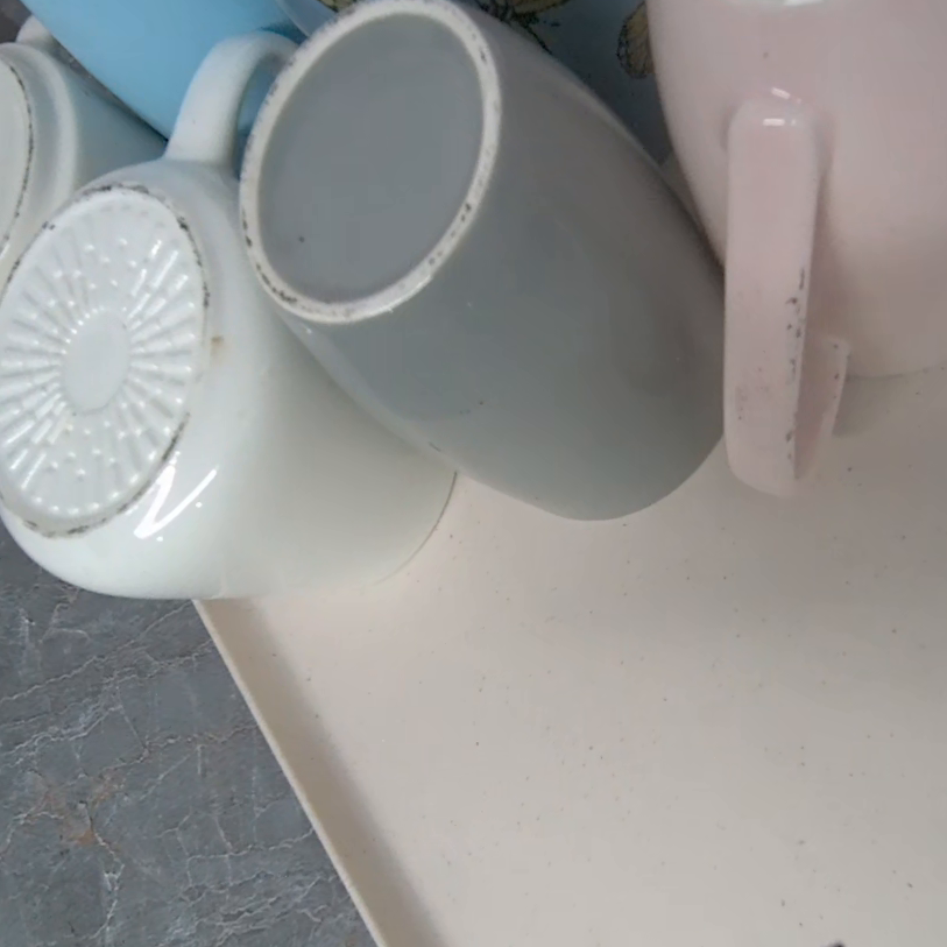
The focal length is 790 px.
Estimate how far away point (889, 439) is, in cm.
18.7
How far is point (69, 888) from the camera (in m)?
0.288
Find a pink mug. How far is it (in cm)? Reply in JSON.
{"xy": [884, 29], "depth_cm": 9.9}
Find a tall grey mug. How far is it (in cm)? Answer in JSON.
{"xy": [480, 253], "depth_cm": 12.0}
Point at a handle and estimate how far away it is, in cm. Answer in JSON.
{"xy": [783, 369], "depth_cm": 14.1}
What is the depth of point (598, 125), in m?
0.138
